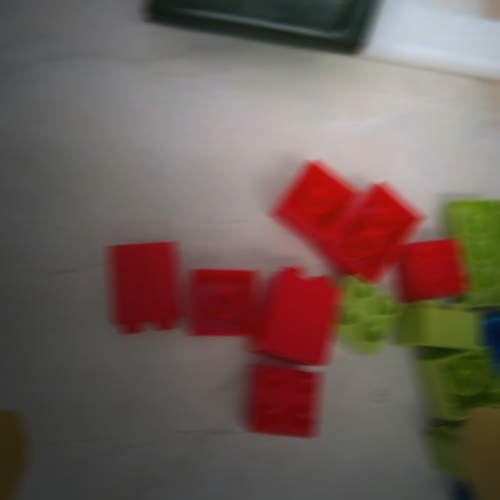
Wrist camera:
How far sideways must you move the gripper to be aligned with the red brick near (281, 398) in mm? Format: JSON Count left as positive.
{"left_mm": -20}
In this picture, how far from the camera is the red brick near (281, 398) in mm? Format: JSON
{"estimate_mm": 208}
